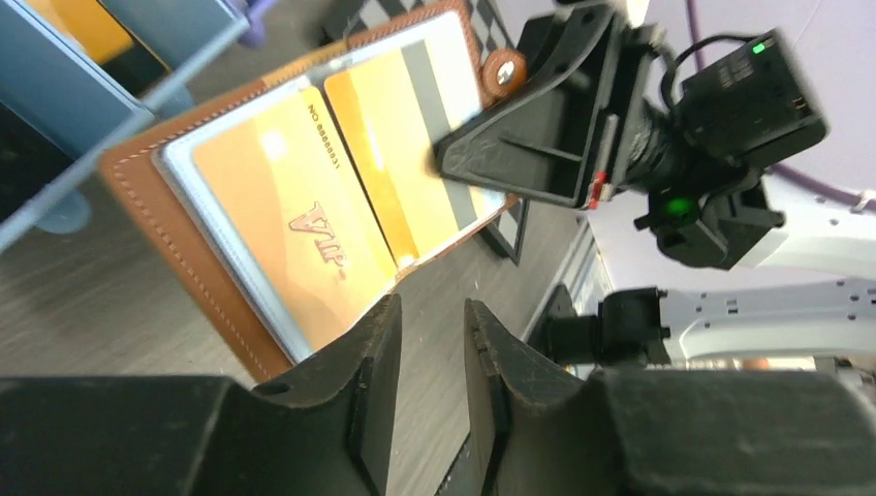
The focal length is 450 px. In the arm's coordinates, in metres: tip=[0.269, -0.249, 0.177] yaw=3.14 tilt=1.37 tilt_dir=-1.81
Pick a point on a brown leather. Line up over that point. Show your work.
Brown leather: at (132, 176)
Spot straight below the gripper: (206, 353)
Gap right in the image: about -0.084 m
Gap up in the image: about 0.022 m
Image right, in the arm's axes = (cos(yaw), sin(yaw)) = (cos(3.14), sin(3.14)) = (-1.000, 0.002)
Image up, in the arm's axes = (-sin(yaw), cos(yaw)) = (-0.002, -1.000)
Move = gap right * image right + gap up * image up = -0.084 * (-1.000, 0.002) + 0.022 * (-0.002, -1.000) = (0.084, -0.022) m
Target = tip + move = (0.269, -0.249) + (0.084, -0.022) = (0.353, -0.271) m
Distance to move = sqrt(0.084^2 + (-0.022)^2) = 0.087 m
Lined up already (within 0.02 m)? 0.087 >= 0.02, so no
